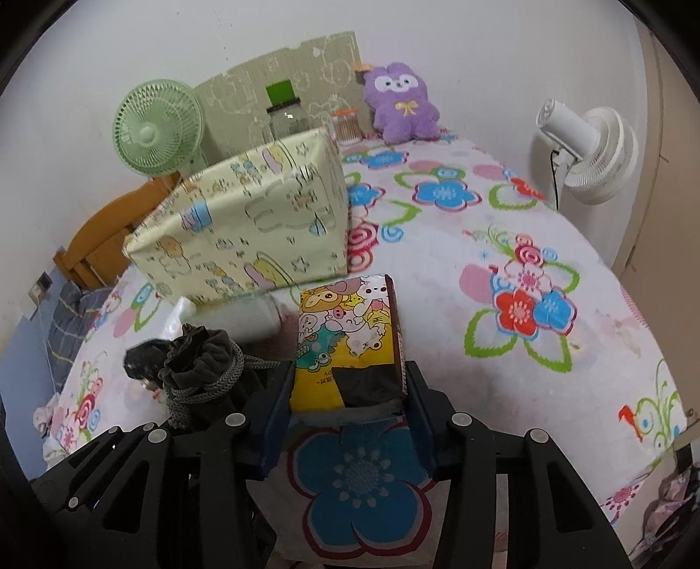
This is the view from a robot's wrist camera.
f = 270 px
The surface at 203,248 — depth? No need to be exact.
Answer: 8 inches
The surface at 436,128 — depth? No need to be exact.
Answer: 17 inches
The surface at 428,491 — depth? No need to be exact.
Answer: 4 inches
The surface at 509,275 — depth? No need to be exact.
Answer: 7 inches
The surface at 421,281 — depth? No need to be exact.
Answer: 8 inches
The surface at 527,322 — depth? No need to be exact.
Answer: 6 inches
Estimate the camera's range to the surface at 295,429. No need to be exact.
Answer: 6 inches
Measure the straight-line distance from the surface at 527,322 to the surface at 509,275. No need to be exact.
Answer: 2 inches
